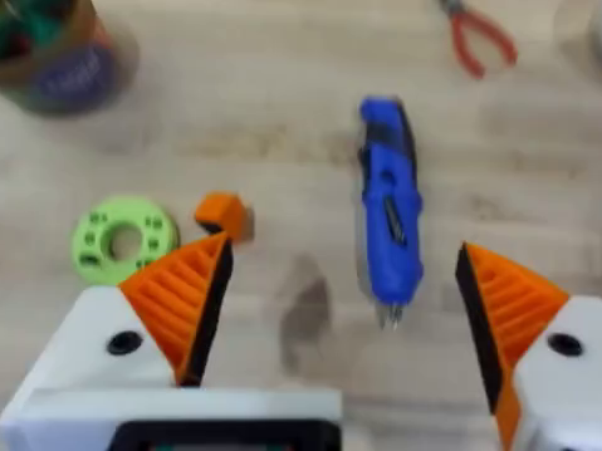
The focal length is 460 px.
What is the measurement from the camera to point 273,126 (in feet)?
1.549

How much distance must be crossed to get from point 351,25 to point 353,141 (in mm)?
144

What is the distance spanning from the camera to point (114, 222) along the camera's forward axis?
42.9cm

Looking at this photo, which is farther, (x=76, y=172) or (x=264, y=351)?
(x=76, y=172)

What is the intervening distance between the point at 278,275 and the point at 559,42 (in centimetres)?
40.1

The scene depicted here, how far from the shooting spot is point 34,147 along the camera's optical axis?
476 mm

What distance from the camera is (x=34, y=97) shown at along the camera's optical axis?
433 millimetres

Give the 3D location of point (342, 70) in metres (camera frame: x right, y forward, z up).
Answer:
(0.045, 0.488, 0.166)

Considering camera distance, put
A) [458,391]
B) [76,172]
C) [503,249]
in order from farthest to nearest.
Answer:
[76,172], [503,249], [458,391]

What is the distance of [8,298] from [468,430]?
42.4 centimetres

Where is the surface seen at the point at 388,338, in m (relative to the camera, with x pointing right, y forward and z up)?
(0.079, 0.409, -0.101)

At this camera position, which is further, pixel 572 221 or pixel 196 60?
pixel 196 60

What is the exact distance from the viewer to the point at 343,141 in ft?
1.520

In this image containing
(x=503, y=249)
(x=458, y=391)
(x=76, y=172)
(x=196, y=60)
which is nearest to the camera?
(x=458, y=391)

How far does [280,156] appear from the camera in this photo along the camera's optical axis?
1.515ft

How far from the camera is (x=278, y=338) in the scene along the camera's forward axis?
0.414m

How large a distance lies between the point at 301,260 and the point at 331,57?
22.7 cm

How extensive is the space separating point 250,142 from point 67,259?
0.667 feet

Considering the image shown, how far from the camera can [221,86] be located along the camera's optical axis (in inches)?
19.23

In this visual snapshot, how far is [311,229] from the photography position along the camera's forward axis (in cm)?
43.9

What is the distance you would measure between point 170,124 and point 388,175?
0.230 meters

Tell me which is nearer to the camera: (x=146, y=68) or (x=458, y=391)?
(x=458, y=391)

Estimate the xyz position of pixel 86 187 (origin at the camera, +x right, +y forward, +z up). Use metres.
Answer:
(-0.208, 0.461, 0.037)
